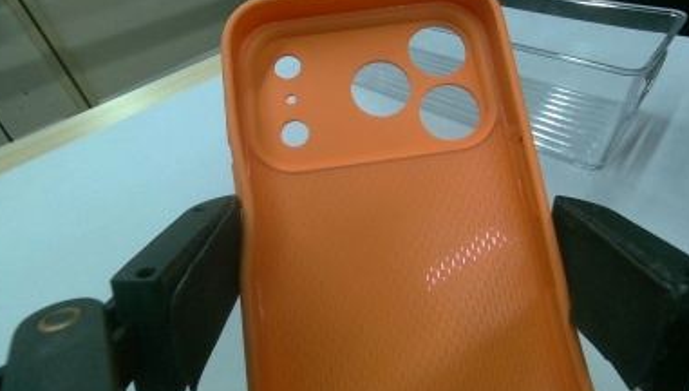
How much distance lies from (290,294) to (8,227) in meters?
0.297

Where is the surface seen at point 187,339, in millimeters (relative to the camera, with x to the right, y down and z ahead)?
(-27, 24, 67)

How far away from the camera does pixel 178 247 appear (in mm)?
70

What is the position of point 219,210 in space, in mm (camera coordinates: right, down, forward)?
(-26, 3, 84)

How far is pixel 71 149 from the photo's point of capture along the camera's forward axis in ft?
1.141

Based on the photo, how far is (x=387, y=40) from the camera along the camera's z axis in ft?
0.336

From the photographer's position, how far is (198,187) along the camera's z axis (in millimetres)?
293

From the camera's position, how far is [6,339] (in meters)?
0.218

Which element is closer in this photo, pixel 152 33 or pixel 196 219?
pixel 196 219

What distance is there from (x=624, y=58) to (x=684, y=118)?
6.4cm

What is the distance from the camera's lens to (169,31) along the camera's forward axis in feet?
4.700

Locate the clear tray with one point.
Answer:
(595, 85)

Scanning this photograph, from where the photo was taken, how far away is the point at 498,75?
9.5 cm

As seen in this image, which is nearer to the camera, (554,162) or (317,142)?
(317,142)

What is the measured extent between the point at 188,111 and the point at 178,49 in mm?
1295

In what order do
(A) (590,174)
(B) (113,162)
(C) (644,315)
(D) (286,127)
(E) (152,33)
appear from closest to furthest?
(C) (644,315), (D) (286,127), (A) (590,174), (B) (113,162), (E) (152,33)

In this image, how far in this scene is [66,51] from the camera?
1240 millimetres

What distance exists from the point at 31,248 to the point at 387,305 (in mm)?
280
